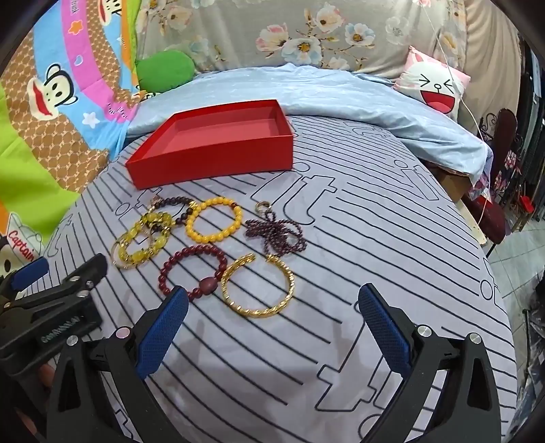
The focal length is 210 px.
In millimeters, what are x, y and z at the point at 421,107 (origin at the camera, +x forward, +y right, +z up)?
(599, 611, 502)

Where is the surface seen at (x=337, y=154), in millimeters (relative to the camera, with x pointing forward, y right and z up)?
(311, 101, 119)

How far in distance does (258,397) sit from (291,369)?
3.0 centimetres

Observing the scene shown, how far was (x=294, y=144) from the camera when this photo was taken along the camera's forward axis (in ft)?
1.101

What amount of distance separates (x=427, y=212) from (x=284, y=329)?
22.1 centimetres

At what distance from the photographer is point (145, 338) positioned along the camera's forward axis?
0.207 ft

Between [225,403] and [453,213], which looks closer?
[225,403]

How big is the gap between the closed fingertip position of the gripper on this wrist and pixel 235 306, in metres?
0.045

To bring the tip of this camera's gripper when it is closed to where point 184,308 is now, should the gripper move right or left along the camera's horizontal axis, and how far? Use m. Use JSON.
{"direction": "left", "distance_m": 0.050}

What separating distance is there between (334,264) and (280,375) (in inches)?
4.09

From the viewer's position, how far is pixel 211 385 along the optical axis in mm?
112

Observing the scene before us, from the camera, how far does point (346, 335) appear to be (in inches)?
5.35

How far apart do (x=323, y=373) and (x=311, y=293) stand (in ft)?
0.216

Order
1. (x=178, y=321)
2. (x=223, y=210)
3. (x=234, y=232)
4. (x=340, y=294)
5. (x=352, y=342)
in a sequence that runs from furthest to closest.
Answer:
(x=223, y=210)
(x=234, y=232)
(x=340, y=294)
(x=352, y=342)
(x=178, y=321)

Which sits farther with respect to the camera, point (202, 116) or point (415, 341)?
point (202, 116)

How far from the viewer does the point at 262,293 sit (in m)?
0.165

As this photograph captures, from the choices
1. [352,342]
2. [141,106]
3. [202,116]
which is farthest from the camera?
[141,106]

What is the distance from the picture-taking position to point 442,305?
0.456ft

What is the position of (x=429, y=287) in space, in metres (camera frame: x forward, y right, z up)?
(0.153, 0.145, -0.055)

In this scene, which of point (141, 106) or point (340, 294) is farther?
point (141, 106)

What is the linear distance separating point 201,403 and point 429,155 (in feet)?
2.115

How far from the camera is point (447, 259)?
170mm

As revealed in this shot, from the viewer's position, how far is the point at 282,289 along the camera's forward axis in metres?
0.167

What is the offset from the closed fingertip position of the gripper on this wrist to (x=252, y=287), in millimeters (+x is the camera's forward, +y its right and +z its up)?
(40, -18, -11)

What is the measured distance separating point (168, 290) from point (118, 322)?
0.209 feet

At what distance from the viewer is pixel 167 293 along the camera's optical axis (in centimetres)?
16.1

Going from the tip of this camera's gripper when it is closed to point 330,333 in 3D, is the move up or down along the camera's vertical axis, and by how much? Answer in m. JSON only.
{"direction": "down", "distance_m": 0.040}
